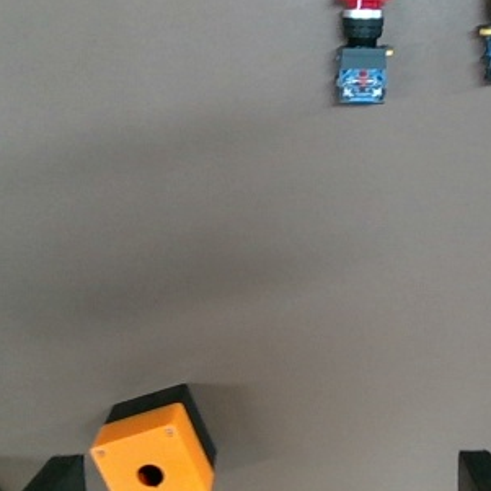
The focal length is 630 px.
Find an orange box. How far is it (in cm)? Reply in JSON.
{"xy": [152, 447], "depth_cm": 49.2}
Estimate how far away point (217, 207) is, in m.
0.502
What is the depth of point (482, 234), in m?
0.516
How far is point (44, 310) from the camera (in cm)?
52.3
